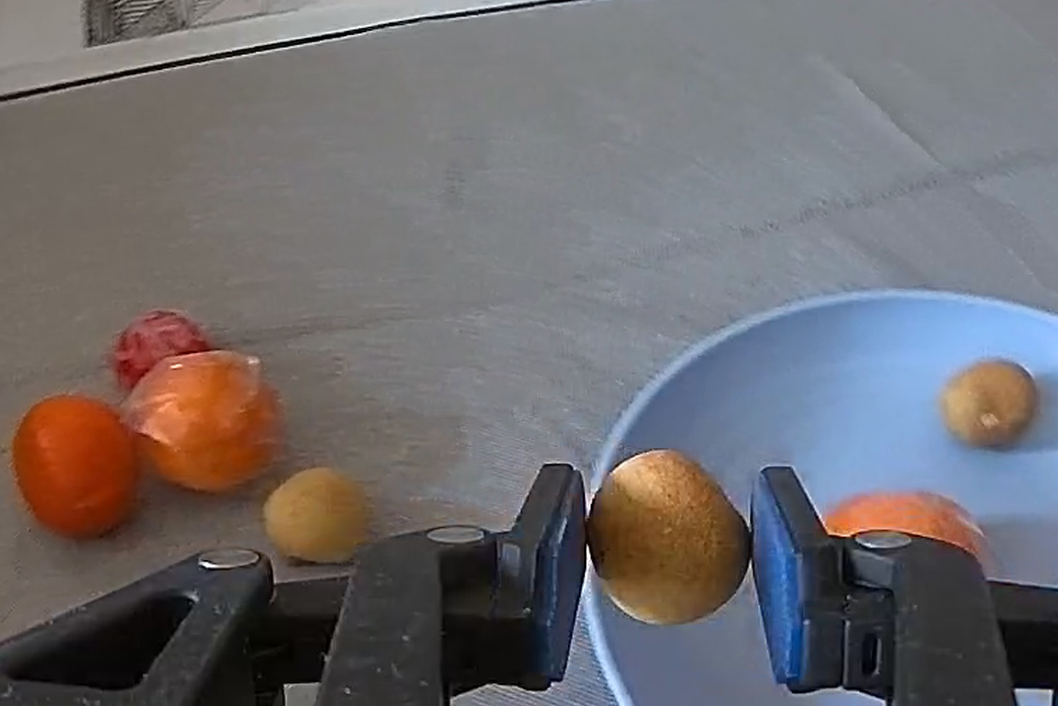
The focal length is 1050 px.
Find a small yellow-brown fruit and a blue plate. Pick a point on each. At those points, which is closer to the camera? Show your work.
Small yellow-brown fruit: at (668, 541), depth ≈ 13.6 cm
Blue plate: at (823, 390), depth ≈ 30.5 cm
Compare the depths: 13.6 < 30.5
Answer: small yellow-brown fruit
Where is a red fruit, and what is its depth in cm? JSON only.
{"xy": [154, 339], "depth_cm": 27.5}
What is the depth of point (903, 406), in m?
0.306
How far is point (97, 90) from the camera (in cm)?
43.1
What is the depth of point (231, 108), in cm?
42.5
